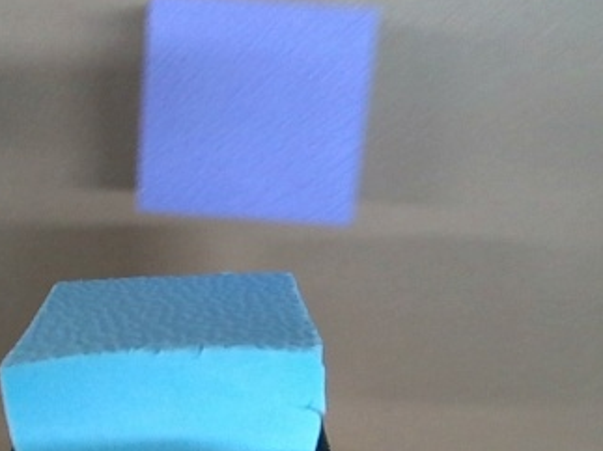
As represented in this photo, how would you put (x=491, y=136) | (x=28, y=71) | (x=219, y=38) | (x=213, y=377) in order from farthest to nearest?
(x=491, y=136) > (x=28, y=71) > (x=219, y=38) > (x=213, y=377)

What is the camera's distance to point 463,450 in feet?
0.984

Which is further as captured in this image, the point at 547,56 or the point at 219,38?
the point at 547,56

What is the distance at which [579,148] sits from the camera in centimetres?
26.8

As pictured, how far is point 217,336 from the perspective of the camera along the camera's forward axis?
0.434 ft

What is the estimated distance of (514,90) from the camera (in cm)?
26.0

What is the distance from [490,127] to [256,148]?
0.104 m

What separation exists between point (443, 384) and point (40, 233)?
0.164 meters

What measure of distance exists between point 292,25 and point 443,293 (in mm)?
132

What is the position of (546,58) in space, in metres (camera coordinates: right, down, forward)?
(0.084, -0.058, 0.257)

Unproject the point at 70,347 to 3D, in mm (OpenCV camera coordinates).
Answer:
(-41, 22, 127)

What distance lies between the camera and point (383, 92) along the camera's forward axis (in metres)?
0.255

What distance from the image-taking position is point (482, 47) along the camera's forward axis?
254 millimetres

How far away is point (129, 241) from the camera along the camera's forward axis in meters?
0.260

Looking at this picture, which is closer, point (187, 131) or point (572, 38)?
point (187, 131)

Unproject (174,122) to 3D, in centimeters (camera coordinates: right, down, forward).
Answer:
(-3.4, -2.8, 19.0)

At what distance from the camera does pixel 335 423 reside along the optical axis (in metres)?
0.291

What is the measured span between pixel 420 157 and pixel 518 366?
9.3cm

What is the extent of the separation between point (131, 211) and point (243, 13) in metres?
0.098

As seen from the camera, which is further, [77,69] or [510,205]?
[510,205]

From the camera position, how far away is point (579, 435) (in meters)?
0.303

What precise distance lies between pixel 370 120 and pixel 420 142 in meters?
0.020

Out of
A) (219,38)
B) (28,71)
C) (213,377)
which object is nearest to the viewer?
(213,377)
